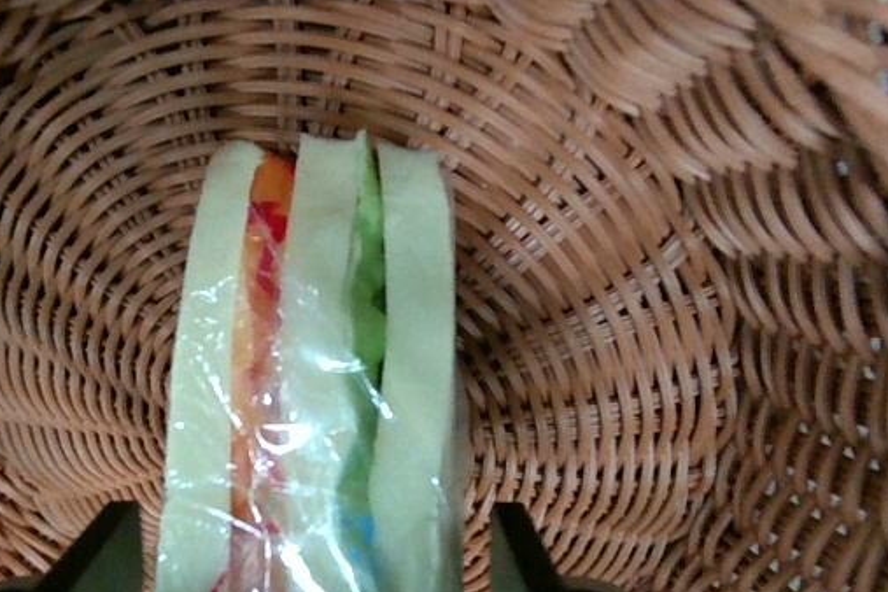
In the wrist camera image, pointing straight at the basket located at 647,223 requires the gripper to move up.
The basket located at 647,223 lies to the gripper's right.
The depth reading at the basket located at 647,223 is fourteen centimetres.
